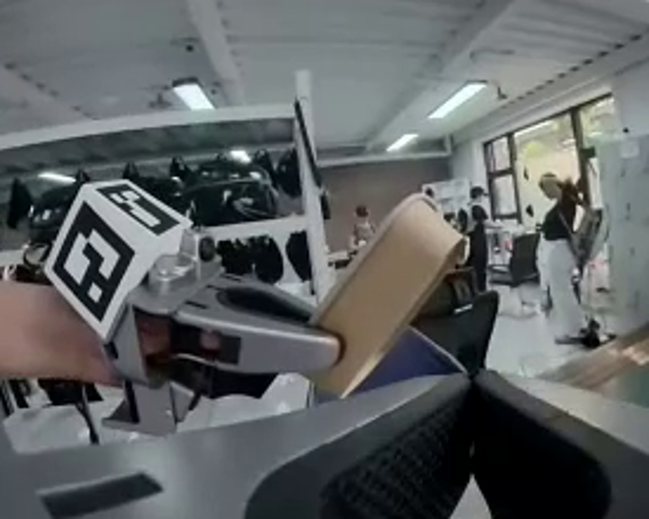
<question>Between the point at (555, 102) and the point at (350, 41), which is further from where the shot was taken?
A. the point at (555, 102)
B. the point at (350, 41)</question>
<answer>A.</answer>
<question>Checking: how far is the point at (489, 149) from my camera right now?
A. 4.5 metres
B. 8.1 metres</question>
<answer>A.</answer>
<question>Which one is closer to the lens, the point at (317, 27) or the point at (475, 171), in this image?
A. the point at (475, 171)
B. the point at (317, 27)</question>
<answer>B.</answer>
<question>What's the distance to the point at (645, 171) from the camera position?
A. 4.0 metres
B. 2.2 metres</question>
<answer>B.</answer>
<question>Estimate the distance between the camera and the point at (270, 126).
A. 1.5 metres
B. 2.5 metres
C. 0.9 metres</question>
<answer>A.</answer>
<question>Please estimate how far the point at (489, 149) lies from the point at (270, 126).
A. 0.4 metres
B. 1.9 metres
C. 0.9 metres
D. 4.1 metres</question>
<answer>D.</answer>
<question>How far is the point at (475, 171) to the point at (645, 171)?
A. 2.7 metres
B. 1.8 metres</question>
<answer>A.</answer>
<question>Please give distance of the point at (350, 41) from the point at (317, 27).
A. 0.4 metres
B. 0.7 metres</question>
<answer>A.</answer>
